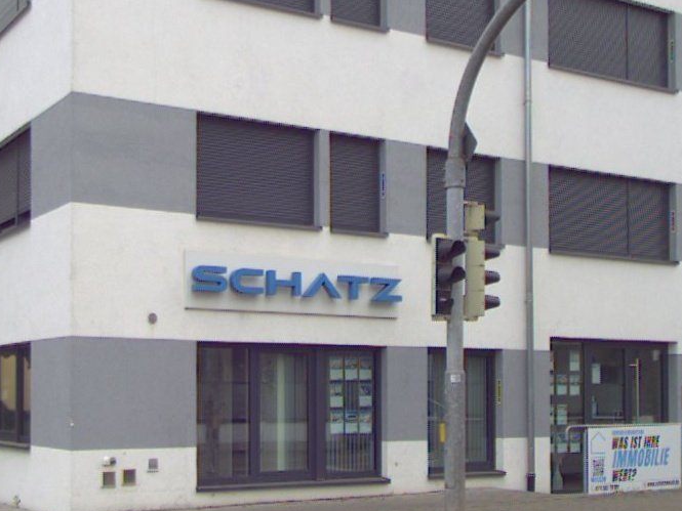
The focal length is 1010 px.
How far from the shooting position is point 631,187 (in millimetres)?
17570

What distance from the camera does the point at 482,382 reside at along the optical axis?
1534 centimetres

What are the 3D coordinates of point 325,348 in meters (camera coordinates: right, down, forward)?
(-0.24, 1.23, 13.86)

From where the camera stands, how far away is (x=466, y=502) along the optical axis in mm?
12251

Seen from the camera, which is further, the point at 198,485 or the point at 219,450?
the point at 219,450

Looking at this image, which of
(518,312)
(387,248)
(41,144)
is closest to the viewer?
(41,144)

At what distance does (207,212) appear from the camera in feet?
41.6

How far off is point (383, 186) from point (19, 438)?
5.94 meters

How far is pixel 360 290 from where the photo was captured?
13882 mm

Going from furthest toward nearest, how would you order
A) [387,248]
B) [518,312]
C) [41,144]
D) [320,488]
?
[518,312] > [387,248] > [320,488] > [41,144]

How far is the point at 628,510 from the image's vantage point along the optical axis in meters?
12.0

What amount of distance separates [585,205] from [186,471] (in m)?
8.23

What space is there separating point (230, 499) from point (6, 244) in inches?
177

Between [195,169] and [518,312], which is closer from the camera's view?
[195,169]

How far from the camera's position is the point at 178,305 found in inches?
484

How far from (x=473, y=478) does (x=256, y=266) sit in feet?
14.8

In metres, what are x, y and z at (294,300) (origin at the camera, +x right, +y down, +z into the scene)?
(-0.62, 0.57, 13.26)

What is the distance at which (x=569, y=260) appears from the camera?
16411 millimetres

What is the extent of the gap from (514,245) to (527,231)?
40 centimetres

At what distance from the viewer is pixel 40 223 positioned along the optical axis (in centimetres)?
1215

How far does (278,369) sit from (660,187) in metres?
7.96

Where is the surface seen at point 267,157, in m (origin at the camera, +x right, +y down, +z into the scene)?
(-1.00, -1.23, 13.39)

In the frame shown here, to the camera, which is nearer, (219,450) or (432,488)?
(432,488)
